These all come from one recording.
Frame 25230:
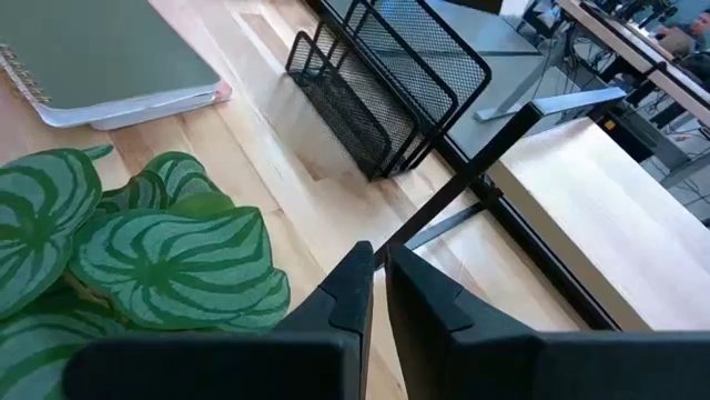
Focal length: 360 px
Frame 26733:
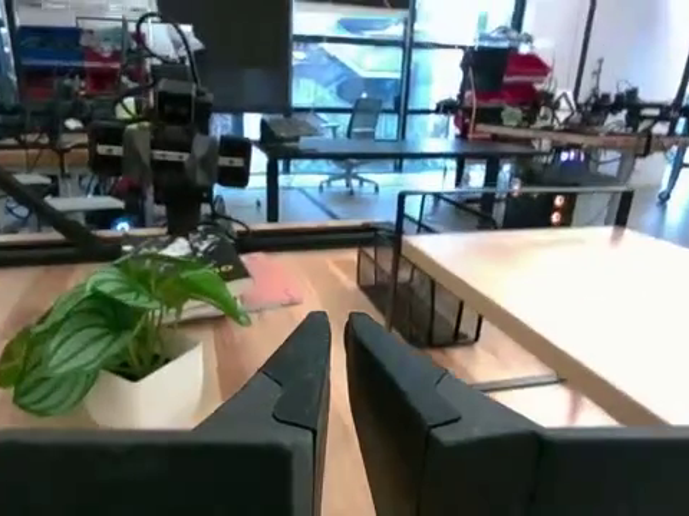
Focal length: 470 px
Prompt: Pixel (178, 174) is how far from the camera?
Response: 55.7 cm

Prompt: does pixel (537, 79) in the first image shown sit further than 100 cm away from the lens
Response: Yes

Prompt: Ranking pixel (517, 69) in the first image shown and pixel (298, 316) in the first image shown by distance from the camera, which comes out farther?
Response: Pixel (517, 69) in the first image shown

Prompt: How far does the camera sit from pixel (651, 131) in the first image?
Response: 222.7 cm

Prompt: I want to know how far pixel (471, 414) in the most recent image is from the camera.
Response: 6.3 cm

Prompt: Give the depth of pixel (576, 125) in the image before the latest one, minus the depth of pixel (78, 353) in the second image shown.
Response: 4.6 cm

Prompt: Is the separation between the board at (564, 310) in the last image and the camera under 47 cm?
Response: Yes

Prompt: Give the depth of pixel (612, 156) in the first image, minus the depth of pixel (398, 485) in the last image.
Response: 22.8 cm

